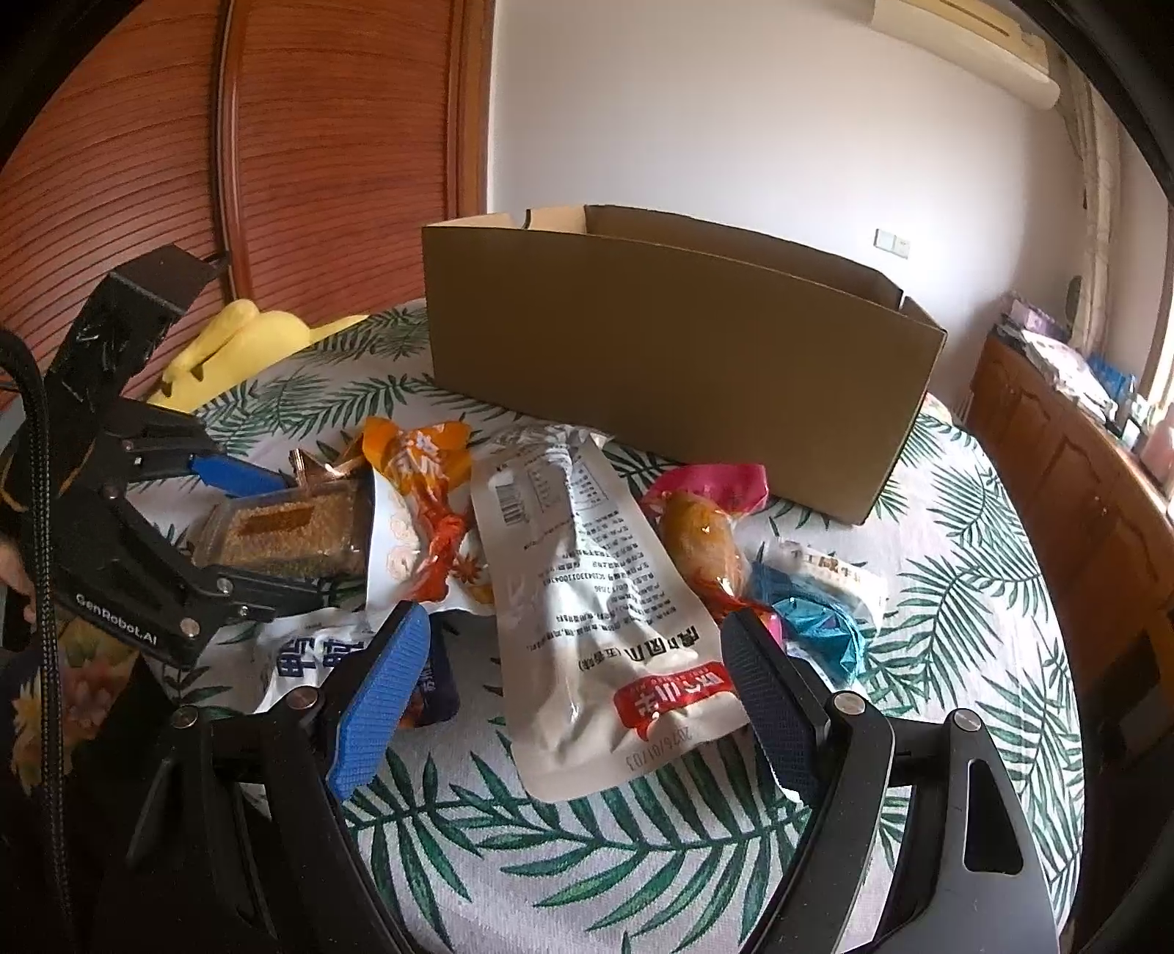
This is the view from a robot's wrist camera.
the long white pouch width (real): 66mm
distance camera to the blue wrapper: 150mm
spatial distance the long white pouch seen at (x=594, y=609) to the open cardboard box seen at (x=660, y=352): 139mm
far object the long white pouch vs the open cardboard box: the open cardboard box
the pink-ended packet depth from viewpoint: 170mm
